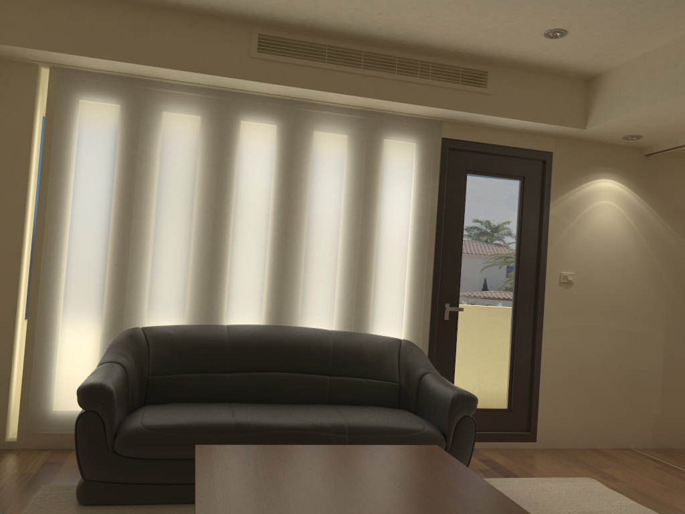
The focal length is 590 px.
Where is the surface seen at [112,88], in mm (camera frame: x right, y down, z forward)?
(-1603, -1174, 4138)

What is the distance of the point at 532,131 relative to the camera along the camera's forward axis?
16.0 ft

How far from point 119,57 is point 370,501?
3198 millimetres

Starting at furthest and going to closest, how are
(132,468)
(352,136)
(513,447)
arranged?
(513,447) → (352,136) → (132,468)

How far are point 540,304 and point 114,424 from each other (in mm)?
3400

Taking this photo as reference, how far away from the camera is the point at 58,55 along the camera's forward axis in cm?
384

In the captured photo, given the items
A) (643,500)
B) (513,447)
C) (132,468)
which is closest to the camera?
(132,468)

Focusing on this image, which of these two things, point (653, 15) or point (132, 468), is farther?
point (653, 15)

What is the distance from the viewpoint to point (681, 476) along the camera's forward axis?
14.4ft

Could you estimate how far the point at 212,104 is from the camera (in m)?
4.30

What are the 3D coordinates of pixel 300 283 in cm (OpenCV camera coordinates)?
(-31, 20, 443)

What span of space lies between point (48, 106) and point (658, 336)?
5.21 metres

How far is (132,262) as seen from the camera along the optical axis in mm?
4149

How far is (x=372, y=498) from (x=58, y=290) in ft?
9.26

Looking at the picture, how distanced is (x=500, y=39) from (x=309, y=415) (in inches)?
111

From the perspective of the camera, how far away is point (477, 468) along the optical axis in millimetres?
4253

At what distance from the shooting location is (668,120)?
4.32 meters

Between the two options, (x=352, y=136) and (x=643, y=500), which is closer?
(x=643, y=500)

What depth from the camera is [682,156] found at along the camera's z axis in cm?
530

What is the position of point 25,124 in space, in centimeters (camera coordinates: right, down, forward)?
(-214, -89, 402)

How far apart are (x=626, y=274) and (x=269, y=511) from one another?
13.8ft

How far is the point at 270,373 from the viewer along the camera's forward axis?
3.94m

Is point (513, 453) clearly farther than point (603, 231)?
No
